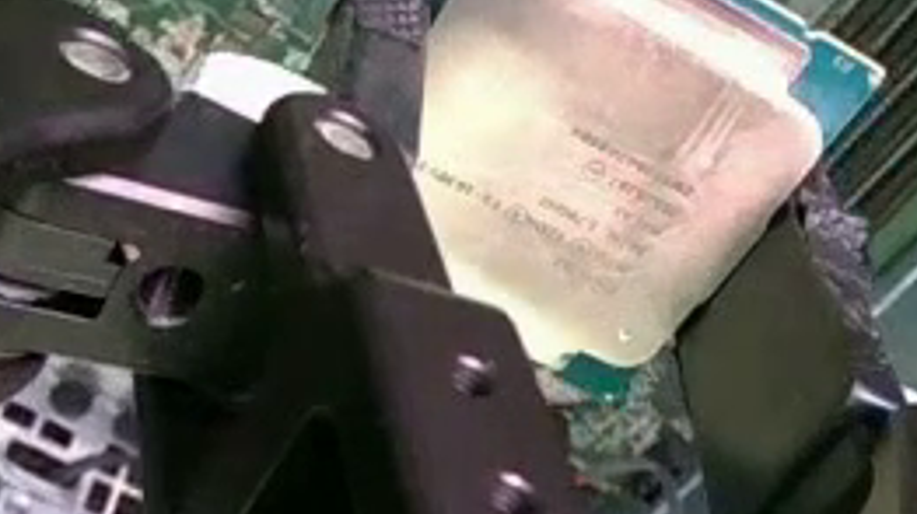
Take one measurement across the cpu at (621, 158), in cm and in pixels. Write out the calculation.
Real span ≈ 4.2 cm
Opposite edges: (424, 37), (754, 241)
Span in the image = √((754 − 424)² + (241 − 37)²) = 388 px
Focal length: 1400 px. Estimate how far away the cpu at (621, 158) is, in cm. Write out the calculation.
Depth = focal length × real span ÷ span in the image = 1400 × 4.2 ÷ 388 = 15.2 cm
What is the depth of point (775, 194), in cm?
14.8
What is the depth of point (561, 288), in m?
0.155
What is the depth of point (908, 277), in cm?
29.1
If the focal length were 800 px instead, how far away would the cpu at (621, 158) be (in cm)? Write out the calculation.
Depth = focal length × real span ÷ span in the image = 800 × 4.2 ÷ 388 = 8.7 cm
